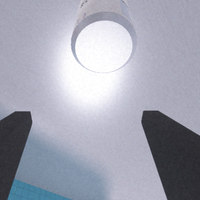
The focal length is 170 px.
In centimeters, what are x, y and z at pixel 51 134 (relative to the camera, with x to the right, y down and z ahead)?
(-13.6, 9.5, 47.6)

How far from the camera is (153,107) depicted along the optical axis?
0.393 metres

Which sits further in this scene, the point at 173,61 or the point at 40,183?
the point at 40,183

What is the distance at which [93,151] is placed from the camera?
546 millimetres

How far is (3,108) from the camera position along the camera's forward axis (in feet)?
1.305

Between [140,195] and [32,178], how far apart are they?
52.6 cm

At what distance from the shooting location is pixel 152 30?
0.880 feet

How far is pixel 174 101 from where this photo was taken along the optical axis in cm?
37.9

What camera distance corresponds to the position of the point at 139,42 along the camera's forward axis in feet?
0.923

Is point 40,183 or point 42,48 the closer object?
point 42,48

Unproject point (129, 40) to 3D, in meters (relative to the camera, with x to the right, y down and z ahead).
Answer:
(0.022, -0.045, 0.135)

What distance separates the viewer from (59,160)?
601 mm

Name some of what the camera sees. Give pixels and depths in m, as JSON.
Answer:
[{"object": "can", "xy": [103, 32], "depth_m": 0.131}]

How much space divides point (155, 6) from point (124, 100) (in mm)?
183

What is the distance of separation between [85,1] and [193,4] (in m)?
0.168

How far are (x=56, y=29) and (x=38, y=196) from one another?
81.8cm

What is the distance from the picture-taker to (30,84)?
0.344m
